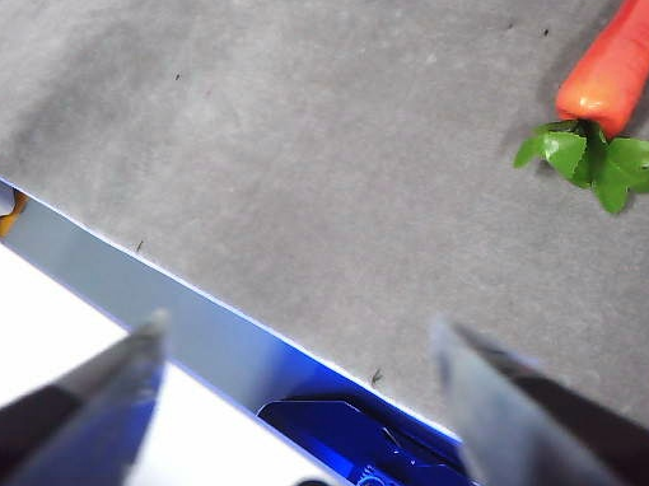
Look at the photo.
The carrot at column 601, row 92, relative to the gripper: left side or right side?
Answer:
Right, as far as I can tell.
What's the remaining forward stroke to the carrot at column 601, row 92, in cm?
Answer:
19.7 cm more.
